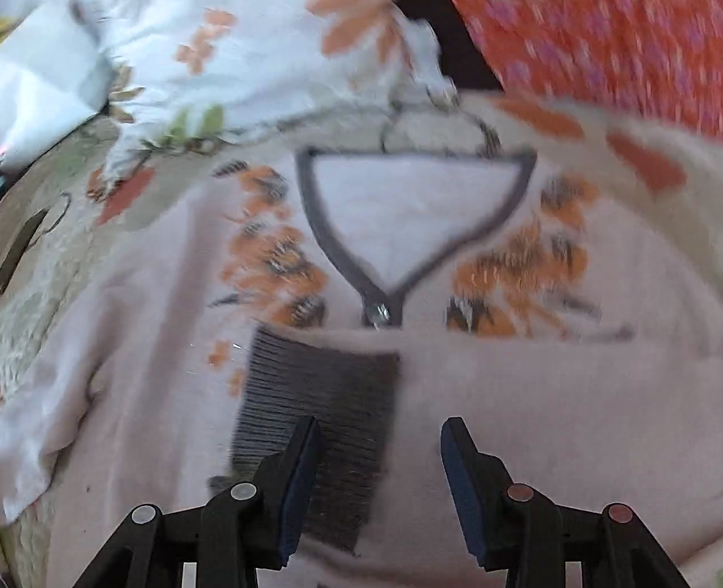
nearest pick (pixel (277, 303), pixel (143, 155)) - Pixel (277, 303).
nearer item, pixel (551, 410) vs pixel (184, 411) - Pixel (551, 410).
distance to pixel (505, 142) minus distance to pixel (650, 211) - 58 mm.
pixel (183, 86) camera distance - 305 mm.
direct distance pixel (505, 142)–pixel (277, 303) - 214 mm.
